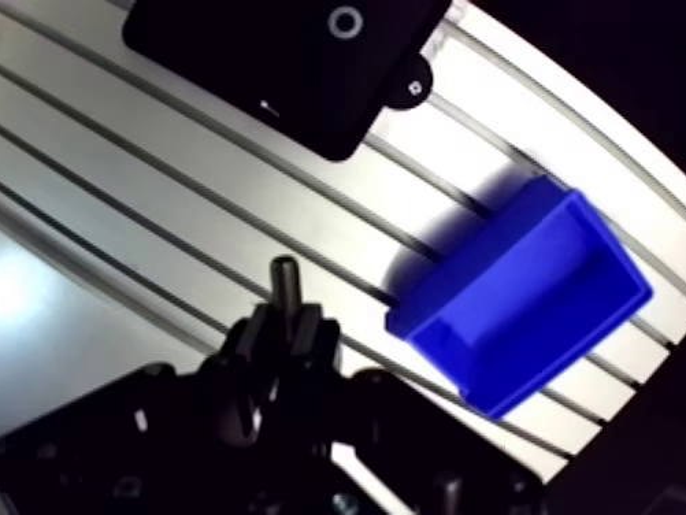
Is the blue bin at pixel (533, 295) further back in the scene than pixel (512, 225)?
yes

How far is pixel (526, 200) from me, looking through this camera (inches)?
Its depth is about 13.7 inches.

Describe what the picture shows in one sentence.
A black robot gripper holds a short dark cylindrical piece above a pale, grooved surface with an empty blue bin and a flat black object on it.

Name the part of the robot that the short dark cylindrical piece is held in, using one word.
Gripper

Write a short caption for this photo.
Gripper near a blue bin

